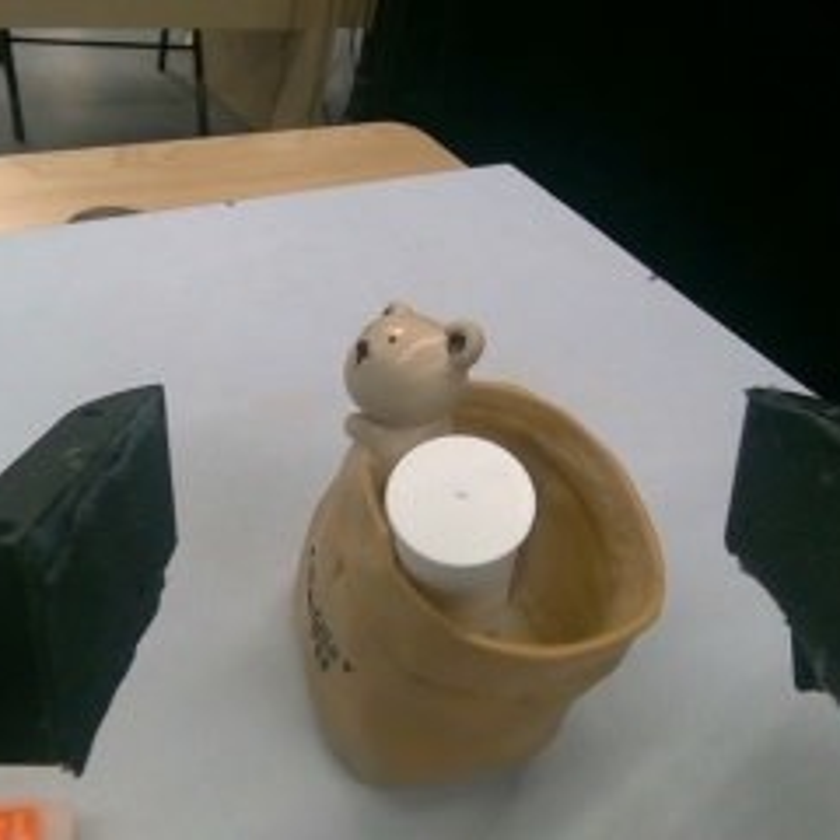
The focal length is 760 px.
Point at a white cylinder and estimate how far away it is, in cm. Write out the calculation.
Position in the image: (460, 516)
Endpoints: (432, 595), (480, 438)
Span in the image = sqrt((480 - 432)^2 + (595 - 438)^2) = 164 px
Real span: about 3.1 cm
Distance = focal length * real span / span in the image = 760 * 3.1 / 164 = 14.4 cm
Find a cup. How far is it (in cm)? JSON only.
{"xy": [456, 684], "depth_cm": 15.0}
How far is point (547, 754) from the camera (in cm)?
20.9
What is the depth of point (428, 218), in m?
0.411
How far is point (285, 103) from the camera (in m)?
1.702
